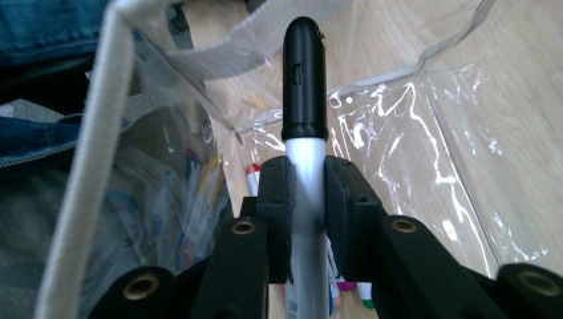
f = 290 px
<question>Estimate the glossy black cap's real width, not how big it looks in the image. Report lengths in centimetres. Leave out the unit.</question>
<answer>1.6</answer>
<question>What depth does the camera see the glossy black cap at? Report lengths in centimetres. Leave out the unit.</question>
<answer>11.2</answer>
